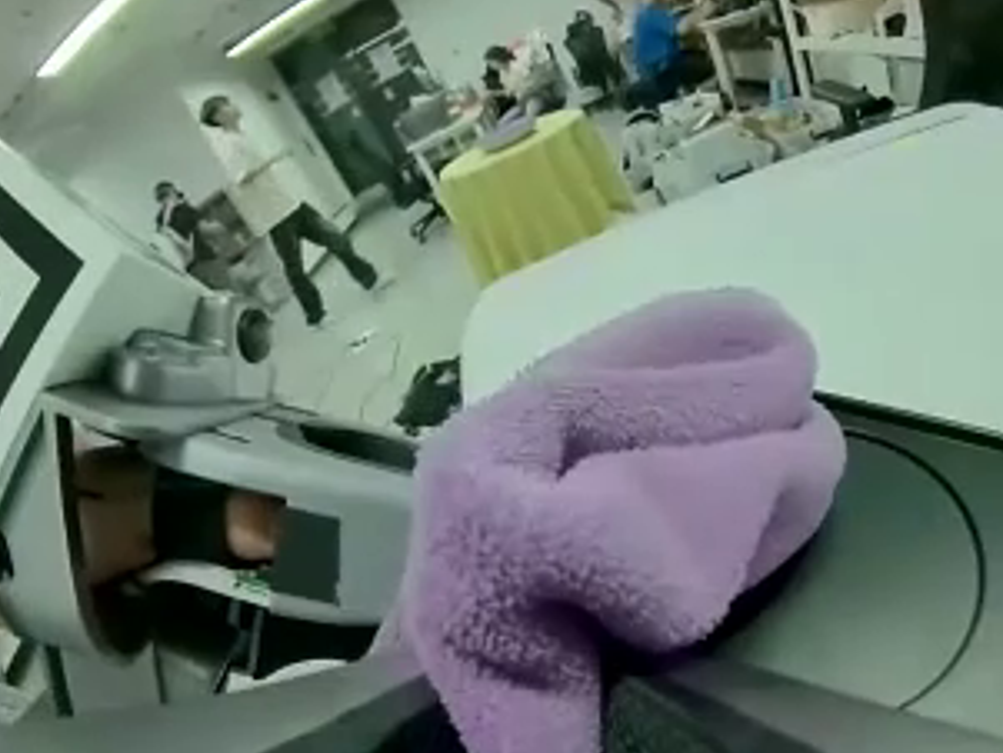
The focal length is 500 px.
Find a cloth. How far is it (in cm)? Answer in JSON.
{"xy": [528, 198], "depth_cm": 169.0}
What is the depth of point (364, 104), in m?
5.01
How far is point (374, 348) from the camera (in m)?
2.77
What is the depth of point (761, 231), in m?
0.40
